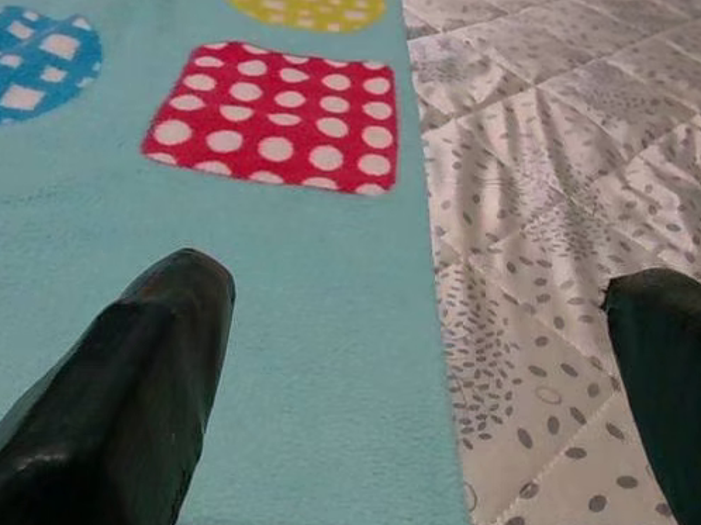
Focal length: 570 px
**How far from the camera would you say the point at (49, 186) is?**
27.0 cm

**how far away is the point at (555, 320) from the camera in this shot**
27.3 cm

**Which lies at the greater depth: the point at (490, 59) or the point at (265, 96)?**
The point at (490, 59)

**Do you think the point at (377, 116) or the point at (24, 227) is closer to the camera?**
The point at (24, 227)

